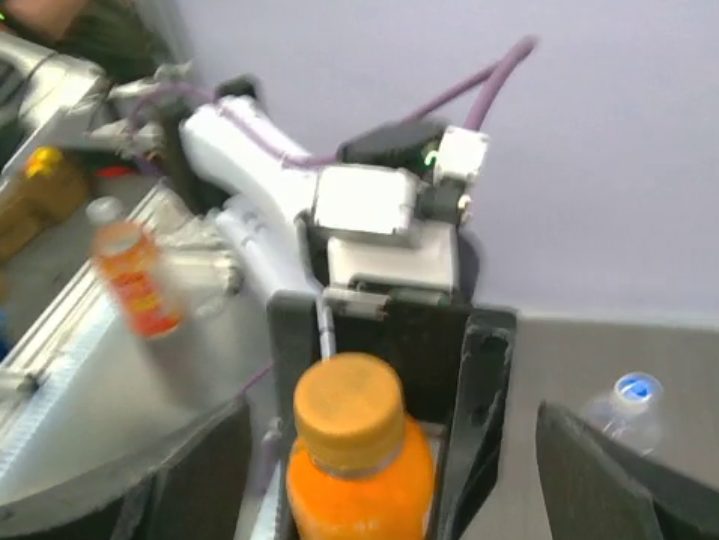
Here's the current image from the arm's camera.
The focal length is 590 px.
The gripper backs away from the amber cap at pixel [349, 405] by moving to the right.
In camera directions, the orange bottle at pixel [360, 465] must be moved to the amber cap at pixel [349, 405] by 0.4 centimeters to the left, 2.2 centimeters up and 0.2 centimeters back.
